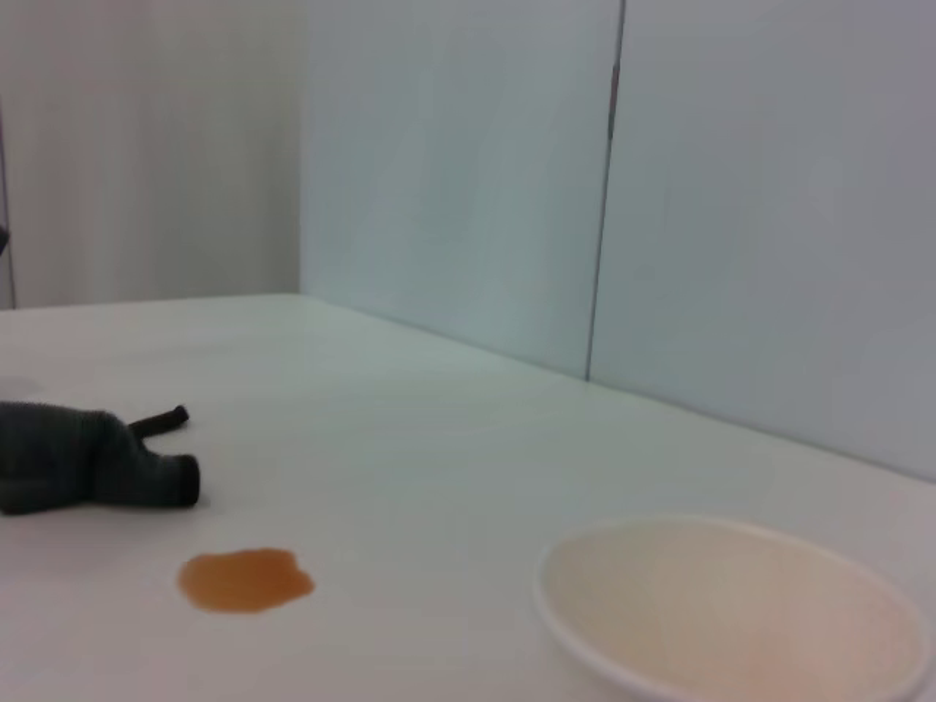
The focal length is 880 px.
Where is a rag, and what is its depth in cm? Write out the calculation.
Position in the image: (87, 457)
Opposite edges: (100, 411), (100, 505)
Size in the image = 505 − 411 = 94 px
Real size ≈ 4.0 cm
Depth = focal length × real size / size in the image = 880 × 4.0 / 94 = 37.4 cm
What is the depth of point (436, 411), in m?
0.555
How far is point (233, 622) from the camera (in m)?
0.300
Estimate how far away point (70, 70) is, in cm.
150.6
